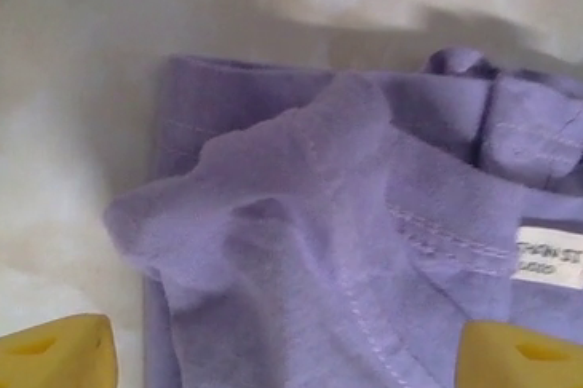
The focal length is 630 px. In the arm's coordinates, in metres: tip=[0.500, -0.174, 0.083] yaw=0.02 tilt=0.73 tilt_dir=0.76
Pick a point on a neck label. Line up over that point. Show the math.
Neck label: at (558, 256)
Spot straight below the gripper: (170, 287)
Offset right in the image ≈ 0.111 m
Offset up in the image ≈ -0.003 m
Image right, in the arm's axes = (cos(yaw), sin(yaw)) = (cos(0.02), sin(0.02)) = (1.000, 0.020)
Image up, in the arm's axes = (-sin(yaw), cos(yaw)) = (-0.020, 1.000)
Move = offset right · image right + offset up · image up = 0.111 · (1.000, 0.020) + (-0.003) · (-0.020, 1.000) = (0.111, -0.001) m
New position = tip + move = (0.500, -0.174) + (0.111, -0.001) = (0.611, -0.175) m
Length of the move = √(0.111² + (-0.001)²) = 0.111 m
Lined up to begin with (within 0.02 m)? 0.111 ≥ 0.02, so no
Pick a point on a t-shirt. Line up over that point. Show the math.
T-shirt: at (420, 259)
Spot straight below the gripper: (170, 287)
Offset right in the image ≈ 0.059 m
Offset up in the image ≈ 0.001 m
Image right, in the arm's axes = (cos(yaw), sin(yaw)) = (cos(0.02), sin(0.02)) = (1.000, 0.020)
Image up, in the arm's axes = (-sin(yaw), cos(yaw)) = (-0.020, 1.000)
Move = offset right · image right + offset up · image up = 0.059 · (1.000, 0.020) + 0.001 · (-0.020, 1.000) = (0.059, 0.002) m
New position = tip + move = (0.500, -0.174) + (0.059, 0.002) = (0.559, -0.172) m
Length of the move = √(0.059² + 0.002²) = 0.059 m
Lined up to begin with (within 0.02 m)? 0.059 ≥ 0.02, so no
